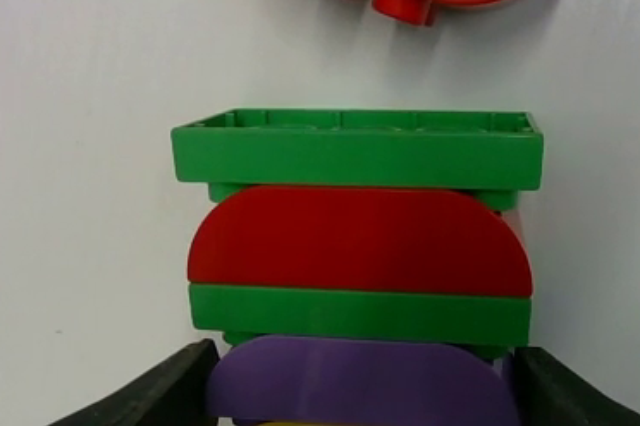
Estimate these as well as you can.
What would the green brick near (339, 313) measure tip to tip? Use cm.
6.4 centimetres
